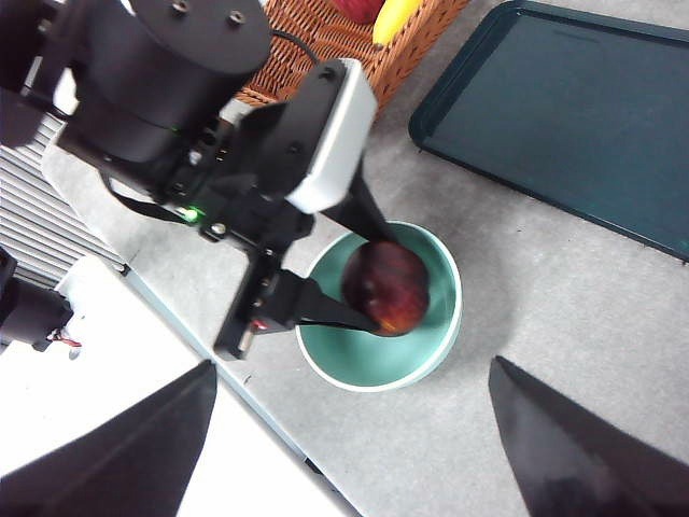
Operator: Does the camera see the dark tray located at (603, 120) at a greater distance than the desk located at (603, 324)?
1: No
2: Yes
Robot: 2
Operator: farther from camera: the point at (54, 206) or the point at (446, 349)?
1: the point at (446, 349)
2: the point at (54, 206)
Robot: 2
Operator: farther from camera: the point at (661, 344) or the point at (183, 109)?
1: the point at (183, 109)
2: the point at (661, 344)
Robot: 2
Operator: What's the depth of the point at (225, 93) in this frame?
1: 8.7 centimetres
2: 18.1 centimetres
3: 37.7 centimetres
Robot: 2
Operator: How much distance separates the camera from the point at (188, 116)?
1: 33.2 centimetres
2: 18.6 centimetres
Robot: 2
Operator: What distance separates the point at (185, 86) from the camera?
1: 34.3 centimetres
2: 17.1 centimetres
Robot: 2
